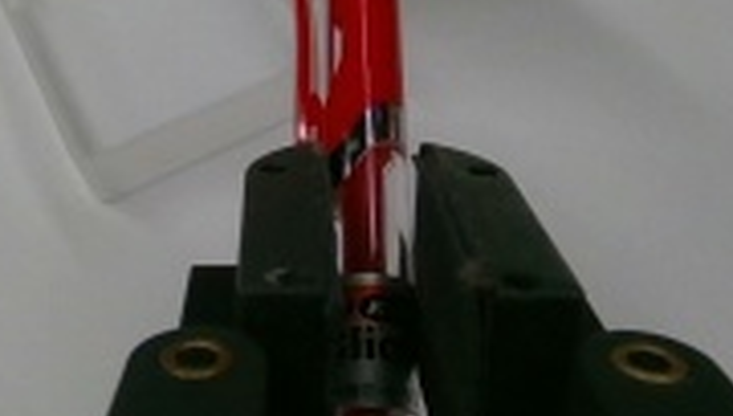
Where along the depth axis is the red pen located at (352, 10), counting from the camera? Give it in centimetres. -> Maybe 10.3 cm.
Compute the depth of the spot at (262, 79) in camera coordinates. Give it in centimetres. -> The camera is 22.2 cm from the spot at (262, 79).
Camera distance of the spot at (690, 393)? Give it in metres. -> I'd say 0.068 m.
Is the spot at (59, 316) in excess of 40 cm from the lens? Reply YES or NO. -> NO
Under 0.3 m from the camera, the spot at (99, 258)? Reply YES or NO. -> YES
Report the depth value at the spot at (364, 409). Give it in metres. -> Roughly 0.089 m.
